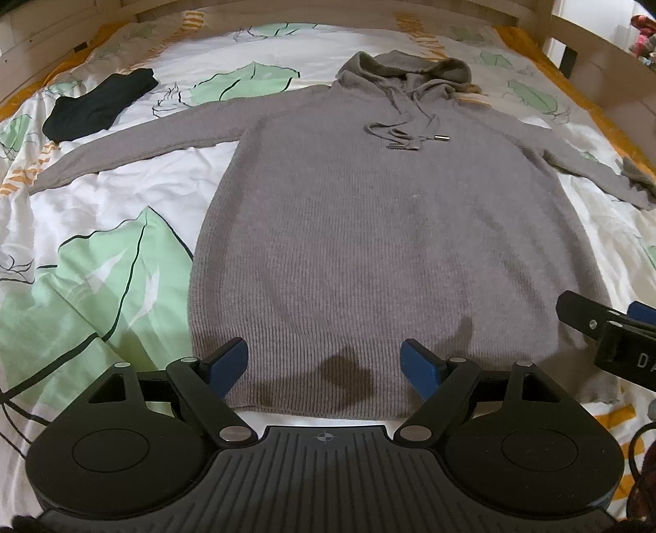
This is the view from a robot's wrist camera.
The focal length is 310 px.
Tell me if point 446,95 is beyond 60 centimetres from the camera. Yes or no?
=> no
Compute the depth of point 194,286 in camera coordinates. Use centimeters. A rough figure will do. Tell me briefly.
=> Maybe 21 centimetres.
How far does the camera sit from point 345,421 in centimeters? A rough figure will do. Tell me briefly.
=> I'd estimate 18 centimetres.
